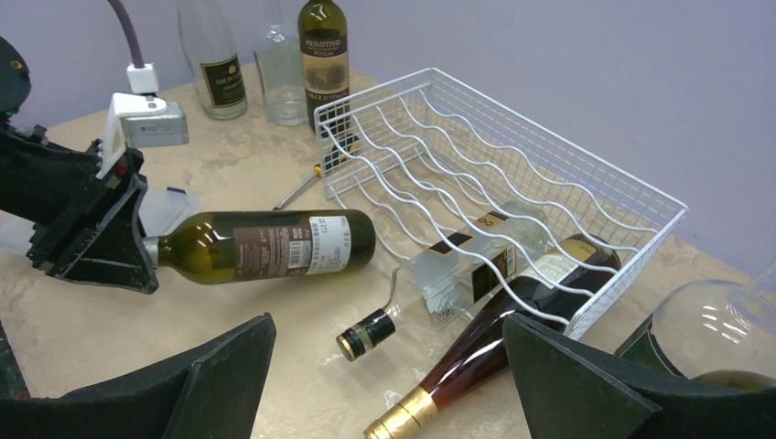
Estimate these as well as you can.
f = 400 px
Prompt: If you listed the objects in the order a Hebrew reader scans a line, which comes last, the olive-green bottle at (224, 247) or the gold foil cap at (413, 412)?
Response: the olive-green bottle

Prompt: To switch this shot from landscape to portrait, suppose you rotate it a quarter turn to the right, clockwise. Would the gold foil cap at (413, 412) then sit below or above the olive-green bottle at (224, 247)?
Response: below

